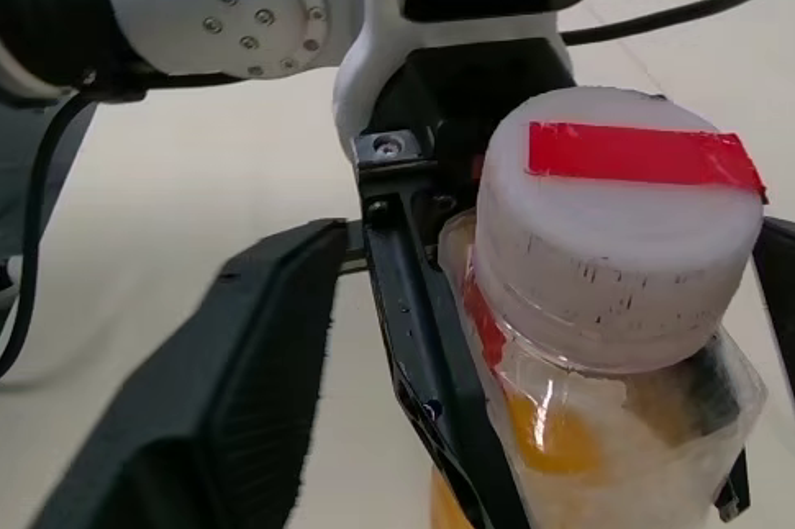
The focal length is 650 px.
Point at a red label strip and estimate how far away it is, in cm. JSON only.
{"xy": [564, 149], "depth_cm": 9.6}
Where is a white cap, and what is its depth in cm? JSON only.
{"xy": [615, 275], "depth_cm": 8.5}
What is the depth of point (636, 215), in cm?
8.9
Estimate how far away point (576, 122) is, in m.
0.101
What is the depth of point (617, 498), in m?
0.103
